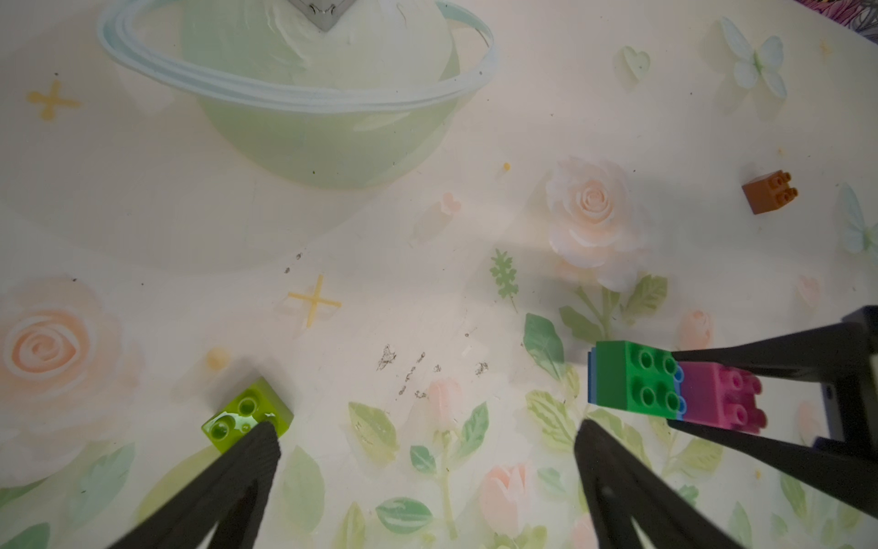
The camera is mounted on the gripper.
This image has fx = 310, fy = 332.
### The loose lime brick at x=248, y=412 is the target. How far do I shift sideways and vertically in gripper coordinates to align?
The gripper should go 99 mm left and 55 mm down.

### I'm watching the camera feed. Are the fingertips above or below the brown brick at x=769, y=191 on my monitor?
The fingertips appear below the brown brick at x=769, y=191 in the picture.

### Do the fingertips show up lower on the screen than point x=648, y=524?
No.

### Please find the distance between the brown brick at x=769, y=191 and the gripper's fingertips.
I estimate 427 mm.

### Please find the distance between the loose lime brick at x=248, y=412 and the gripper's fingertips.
I estimate 126 mm.

